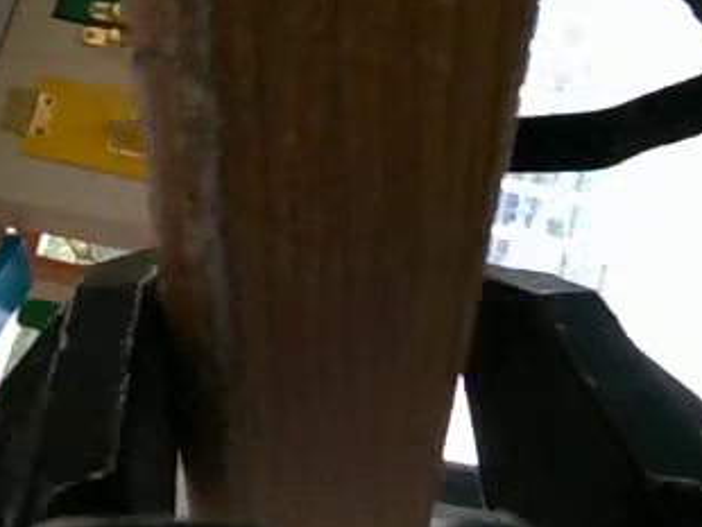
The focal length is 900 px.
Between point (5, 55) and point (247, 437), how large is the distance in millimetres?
387

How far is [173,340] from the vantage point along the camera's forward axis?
0.082 m

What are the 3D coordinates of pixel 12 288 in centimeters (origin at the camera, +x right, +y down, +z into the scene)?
(-16.3, 1.2, 41.5)

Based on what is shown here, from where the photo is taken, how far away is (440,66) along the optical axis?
0.224 feet

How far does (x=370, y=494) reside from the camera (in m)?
0.097

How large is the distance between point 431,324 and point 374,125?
0.066 ft

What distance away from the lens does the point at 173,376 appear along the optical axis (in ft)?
0.279

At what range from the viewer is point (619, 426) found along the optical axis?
2.84 inches

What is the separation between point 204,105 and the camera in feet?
0.218

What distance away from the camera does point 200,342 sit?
0.079 metres

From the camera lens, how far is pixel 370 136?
2.73 inches

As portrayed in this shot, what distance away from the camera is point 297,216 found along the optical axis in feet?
0.234

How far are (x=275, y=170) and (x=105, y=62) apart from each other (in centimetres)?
39.0

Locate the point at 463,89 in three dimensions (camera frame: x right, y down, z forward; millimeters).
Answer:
(8, -13, 69)

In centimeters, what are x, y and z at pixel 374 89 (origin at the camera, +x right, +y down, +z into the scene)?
(0.2, -1.3, 6.8)

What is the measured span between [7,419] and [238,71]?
3.3 cm

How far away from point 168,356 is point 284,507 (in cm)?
2.3
